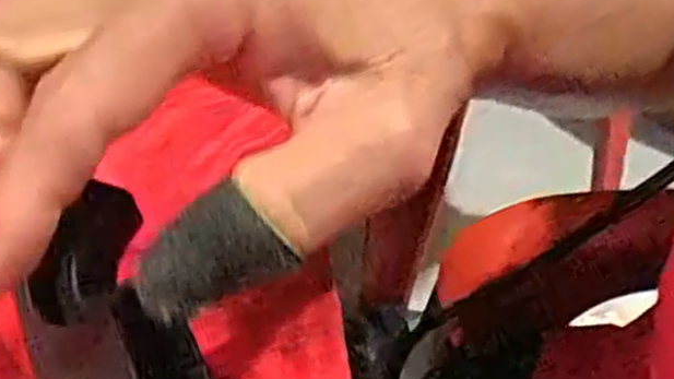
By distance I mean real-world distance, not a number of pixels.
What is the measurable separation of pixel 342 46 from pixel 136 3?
0.047 metres

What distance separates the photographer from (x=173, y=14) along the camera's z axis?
0.578ft

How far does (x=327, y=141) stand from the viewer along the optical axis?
0.181 meters

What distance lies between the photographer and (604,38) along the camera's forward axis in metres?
0.296

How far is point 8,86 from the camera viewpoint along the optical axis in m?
0.185

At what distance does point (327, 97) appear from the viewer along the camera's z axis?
19.0 cm

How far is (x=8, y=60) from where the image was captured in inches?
7.27

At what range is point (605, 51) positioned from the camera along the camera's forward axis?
0.298m

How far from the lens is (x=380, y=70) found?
0.629 feet

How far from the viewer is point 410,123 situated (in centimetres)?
18.5

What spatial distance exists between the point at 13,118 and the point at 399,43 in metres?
0.089

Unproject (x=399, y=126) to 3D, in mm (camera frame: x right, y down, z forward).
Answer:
(13, -14, 184)

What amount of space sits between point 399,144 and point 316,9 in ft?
0.117

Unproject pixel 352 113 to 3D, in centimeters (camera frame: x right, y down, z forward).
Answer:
(0.3, -1.7, 18.6)

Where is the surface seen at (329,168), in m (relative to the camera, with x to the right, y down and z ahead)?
(-0.002, -0.004, 0.177)

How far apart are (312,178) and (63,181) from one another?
0.166ft

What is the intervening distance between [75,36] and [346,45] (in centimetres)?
6.1
